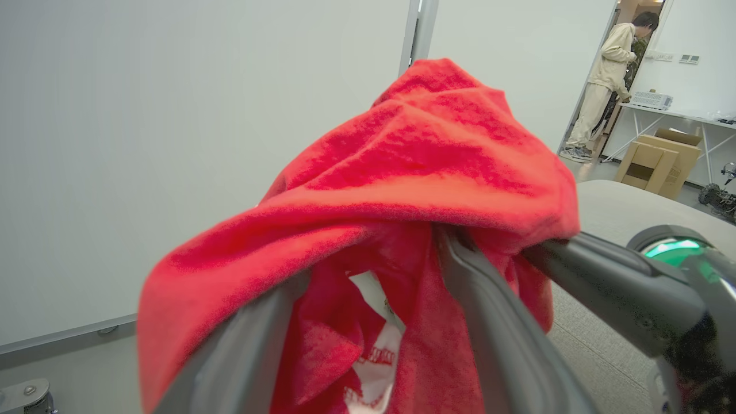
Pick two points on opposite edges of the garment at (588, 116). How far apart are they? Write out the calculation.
Physical span ≈ 69.8 cm
Edge pixels: (578, 147), (599, 85)
Span in pixels = √((599 - 578)² + (147 - 85)²) = 65 px
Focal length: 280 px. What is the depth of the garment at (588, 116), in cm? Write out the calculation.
Distance from the camera = focal length × physical span / span in pixels = 280 × 69.8 / 65 = 300.7 cm
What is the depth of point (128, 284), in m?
0.530
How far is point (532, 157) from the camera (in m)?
0.103
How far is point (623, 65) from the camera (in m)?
2.792
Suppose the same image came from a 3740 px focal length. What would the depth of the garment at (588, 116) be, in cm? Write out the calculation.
Distance from the camera = focal length × physical span / span in pixels = 3740 × 69.8 / 65 = 4016.2 cm
